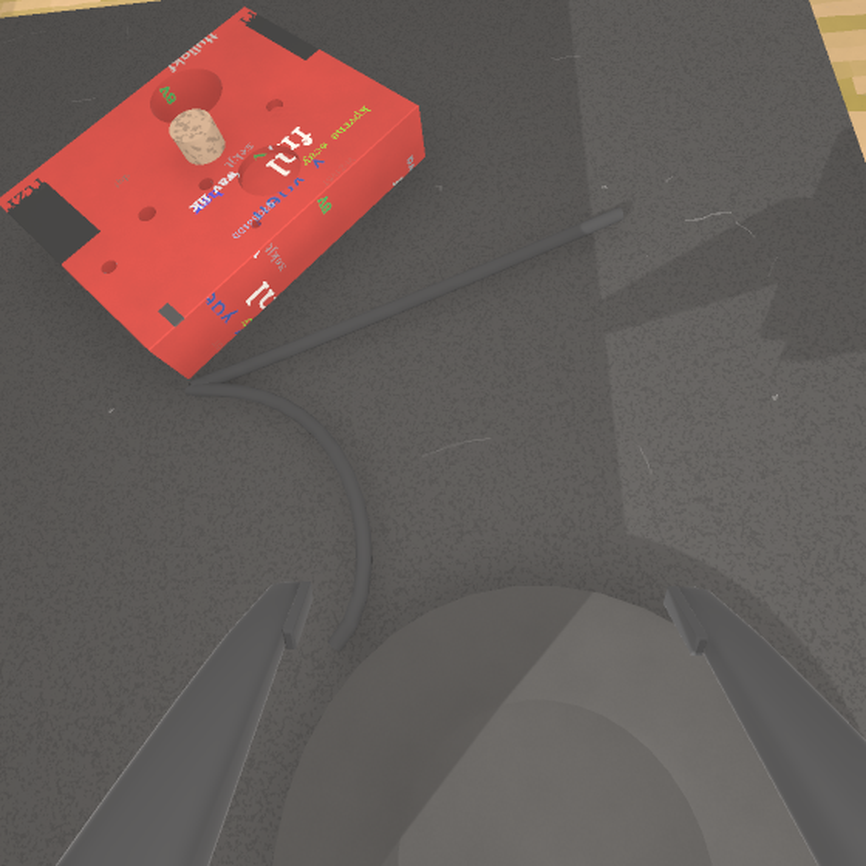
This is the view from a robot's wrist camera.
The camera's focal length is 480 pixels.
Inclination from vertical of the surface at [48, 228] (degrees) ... 90
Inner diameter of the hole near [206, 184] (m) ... 0.007
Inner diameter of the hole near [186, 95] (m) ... 0.039
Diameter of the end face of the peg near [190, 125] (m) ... 0.021
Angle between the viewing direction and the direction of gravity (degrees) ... 19
